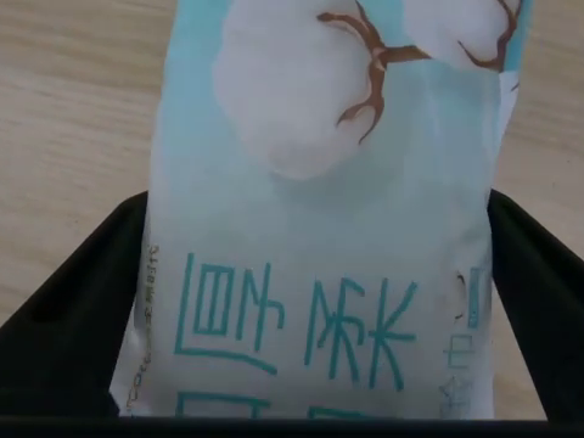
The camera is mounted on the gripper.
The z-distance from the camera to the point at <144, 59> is 157 mm.
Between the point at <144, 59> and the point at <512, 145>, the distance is 154 mm.
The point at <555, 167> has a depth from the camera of 162 mm.
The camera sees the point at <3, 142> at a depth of 151 mm.
